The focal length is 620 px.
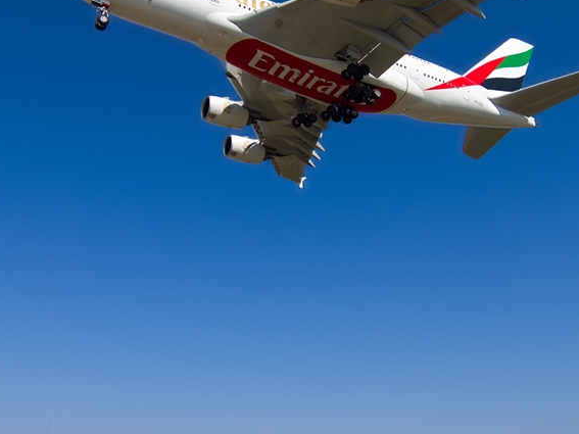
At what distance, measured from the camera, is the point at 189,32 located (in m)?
23.6

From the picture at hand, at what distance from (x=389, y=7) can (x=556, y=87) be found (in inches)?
298

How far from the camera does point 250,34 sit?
2291cm

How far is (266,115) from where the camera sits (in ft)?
101

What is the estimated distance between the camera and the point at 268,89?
28736 millimetres

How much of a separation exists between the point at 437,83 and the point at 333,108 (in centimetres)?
469

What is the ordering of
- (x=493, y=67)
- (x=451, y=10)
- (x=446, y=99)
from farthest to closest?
(x=493, y=67) → (x=446, y=99) → (x=451, y=10)

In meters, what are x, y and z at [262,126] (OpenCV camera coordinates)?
(-1.22, -4.52, 31.04)

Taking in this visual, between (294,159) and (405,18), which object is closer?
(405,18)

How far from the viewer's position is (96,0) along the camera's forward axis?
23.1 meters

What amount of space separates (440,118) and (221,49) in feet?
32.0

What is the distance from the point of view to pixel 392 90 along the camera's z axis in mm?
25060

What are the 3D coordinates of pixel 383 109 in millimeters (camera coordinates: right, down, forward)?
(4062, -4659, 26425)

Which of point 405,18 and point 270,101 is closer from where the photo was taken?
point 405,18

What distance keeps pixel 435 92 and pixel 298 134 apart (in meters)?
7.83

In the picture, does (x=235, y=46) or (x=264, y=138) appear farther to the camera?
(x=264, y=138)

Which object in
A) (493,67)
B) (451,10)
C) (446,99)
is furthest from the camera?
(493,67)

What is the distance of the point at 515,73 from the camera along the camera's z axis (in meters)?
31.4

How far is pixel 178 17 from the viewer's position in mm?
23218

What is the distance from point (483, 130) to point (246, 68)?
11.8 meters

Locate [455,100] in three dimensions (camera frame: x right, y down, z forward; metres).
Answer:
(7.09, -5.01, 25.74)

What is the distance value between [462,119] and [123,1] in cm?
1408

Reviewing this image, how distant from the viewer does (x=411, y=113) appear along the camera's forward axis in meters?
26.7
